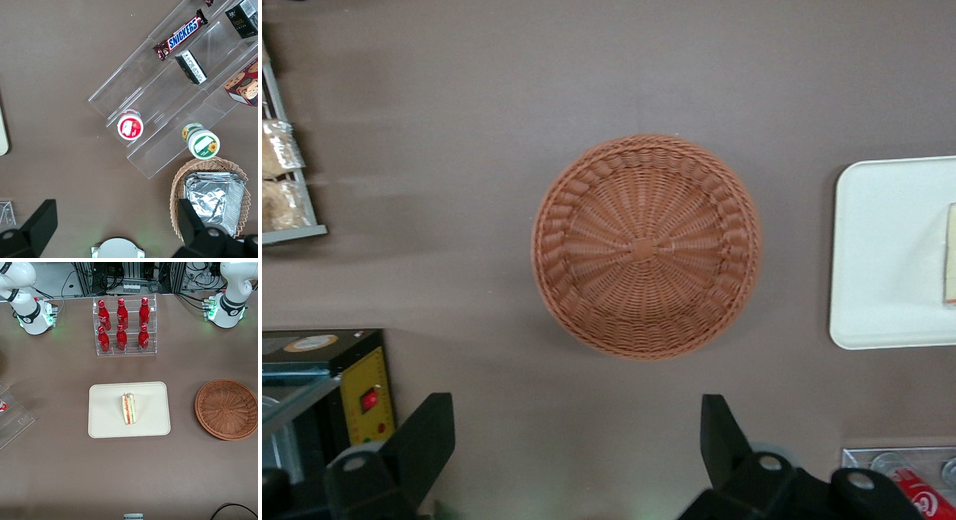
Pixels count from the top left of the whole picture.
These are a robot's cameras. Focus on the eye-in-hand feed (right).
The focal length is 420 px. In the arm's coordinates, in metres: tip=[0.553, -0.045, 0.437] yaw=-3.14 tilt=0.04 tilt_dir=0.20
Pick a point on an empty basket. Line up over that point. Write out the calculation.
Empty basket: pixel (646, 244)
Where the gripper would land: (614, 249)
Offset right in the picture ≈ 0.044 m
Offset up in the picture ≈ 0.008 m
Picture right, in the arm's axes = (cos(yaw), sin(yaw)) = (cos(-3.14), sin(-3.14)) = (-1.000, -0.002)
Picture up, in the arm's axes = (-sin(yaw), cos(yaw)) = (0.002, -1.000)
Move = offset right * picture right + offset up * picture up = 0.044 * (-1.000, -0.002) + 0.008 * (0.002, -1.000) = (-0.044, -0.008) m
Goal = tip + move = (0.553, -0.045) + (-0.044, -0.008) = (0.509, -0.053) m
Length of the move = sqrt((-0.044)^2 + (-0.008)^2) = 0.045 m
Lined up to begin with (within 0.02 m)? 0.045 >= 0.02, so no
